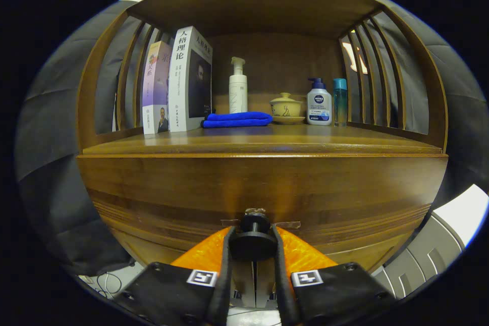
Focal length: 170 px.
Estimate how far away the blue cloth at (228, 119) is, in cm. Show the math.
Physical span ≈ 13.5 cm
Edges: (202, 121), (272, 118)
Apparent span = √((272 − 202)² + (121 − 118)²) = 70 px
Distance from the camera = focal length × physical span / apparent span = 170 × 13.5 / 70 = 32.8 cm
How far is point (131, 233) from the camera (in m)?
0.163
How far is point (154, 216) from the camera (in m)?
0.157
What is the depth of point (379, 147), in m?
0.123
